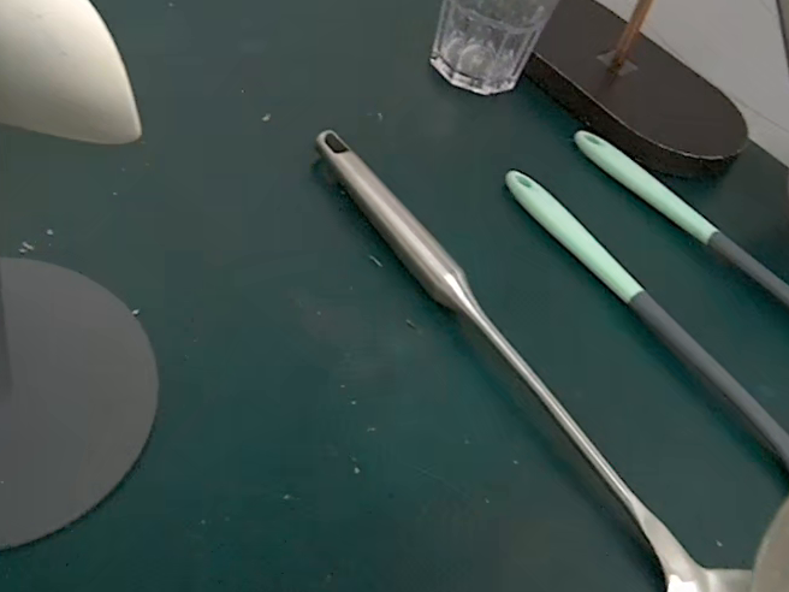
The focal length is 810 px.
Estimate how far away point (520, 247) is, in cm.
47.2
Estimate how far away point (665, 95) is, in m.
0.58
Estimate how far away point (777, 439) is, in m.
0.41
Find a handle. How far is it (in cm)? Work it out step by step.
Location: (545, 209)
Edges: (508, 172), (634, 298)
Span in pixels = sqrt((634 - 508)**2 + (298 - 172)**2) = 178 px
Actual span ~ 10.4 cm
Distance from the camera = focal length * actual span / span in pixels = 810 * 10.4 / 178 = 47.3 cm
